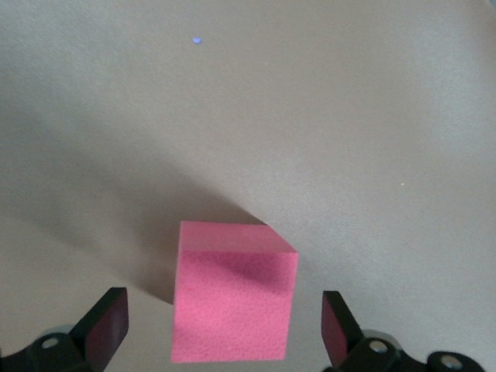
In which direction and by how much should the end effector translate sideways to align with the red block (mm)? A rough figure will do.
right 4 mm
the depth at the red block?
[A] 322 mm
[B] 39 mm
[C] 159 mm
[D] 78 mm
C
